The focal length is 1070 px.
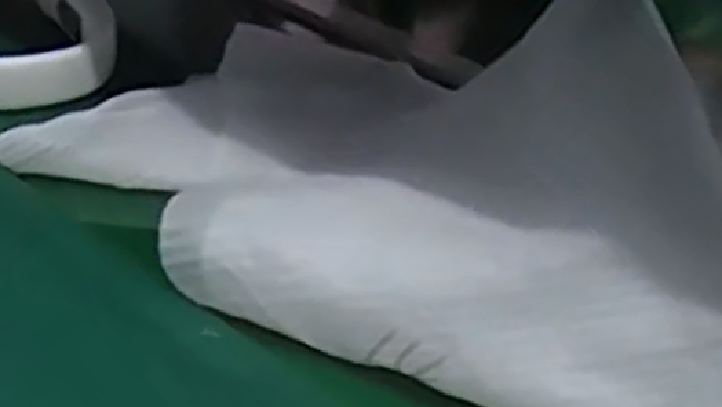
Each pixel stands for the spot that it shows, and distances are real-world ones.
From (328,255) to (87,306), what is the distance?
134mm

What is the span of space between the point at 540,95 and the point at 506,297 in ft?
0.668

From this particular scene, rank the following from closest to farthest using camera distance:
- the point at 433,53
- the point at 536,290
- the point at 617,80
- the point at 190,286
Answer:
1. the point at 536,290
2. the point at 190,286
3. the point at 617,80
4. the point at 433,53

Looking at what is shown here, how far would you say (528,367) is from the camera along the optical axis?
1.798 ft

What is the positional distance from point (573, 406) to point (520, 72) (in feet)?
0.869

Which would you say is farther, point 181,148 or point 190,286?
point 181,148

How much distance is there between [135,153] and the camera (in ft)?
2.384

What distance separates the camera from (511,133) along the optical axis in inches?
28.55

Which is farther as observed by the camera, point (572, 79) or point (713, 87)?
point (713, 87)

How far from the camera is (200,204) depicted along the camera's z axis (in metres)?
0.619

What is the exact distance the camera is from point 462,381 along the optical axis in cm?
55.8

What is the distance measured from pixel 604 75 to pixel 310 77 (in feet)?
0.810

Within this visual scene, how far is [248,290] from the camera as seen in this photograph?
58.3 centimetres

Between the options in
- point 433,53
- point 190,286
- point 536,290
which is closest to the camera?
point 536,290

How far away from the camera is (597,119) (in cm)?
68.3

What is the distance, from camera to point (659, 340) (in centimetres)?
53.1

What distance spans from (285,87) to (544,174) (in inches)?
8.75

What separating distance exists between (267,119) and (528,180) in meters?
0.201

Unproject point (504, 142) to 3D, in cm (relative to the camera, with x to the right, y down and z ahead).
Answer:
(9.7, -4.1, 72.7)

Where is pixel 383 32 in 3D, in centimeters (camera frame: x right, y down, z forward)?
(3.5, -26.8, 167.8)

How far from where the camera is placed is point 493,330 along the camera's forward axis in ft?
1.814

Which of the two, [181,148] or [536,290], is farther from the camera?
[181,148]

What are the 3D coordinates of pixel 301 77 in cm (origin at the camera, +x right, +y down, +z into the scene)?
(-4.7, -9.8, 83.4)
